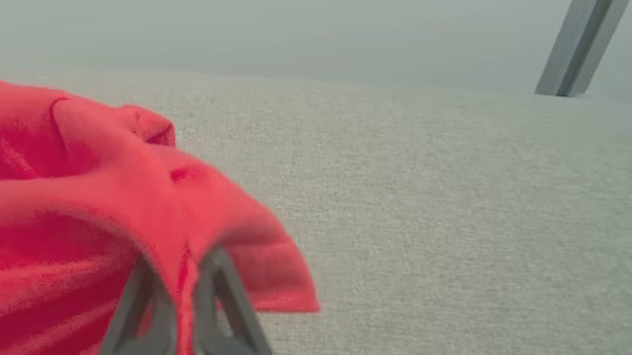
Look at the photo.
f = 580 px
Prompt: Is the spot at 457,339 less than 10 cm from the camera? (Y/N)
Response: N

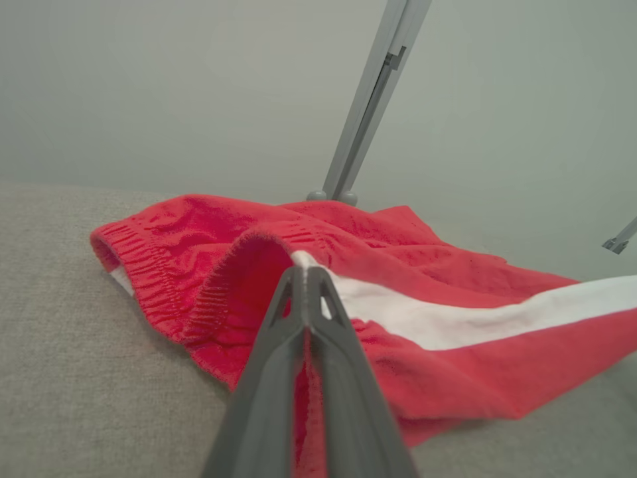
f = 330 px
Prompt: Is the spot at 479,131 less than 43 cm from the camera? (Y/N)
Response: N

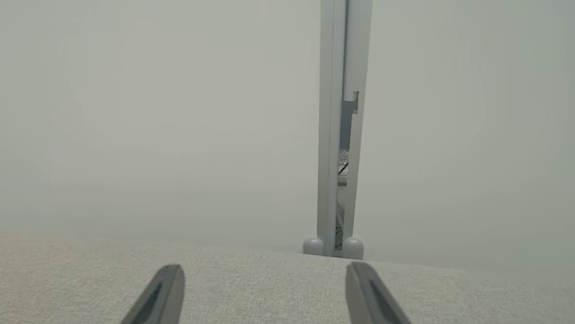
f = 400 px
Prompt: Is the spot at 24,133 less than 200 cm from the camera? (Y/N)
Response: Y

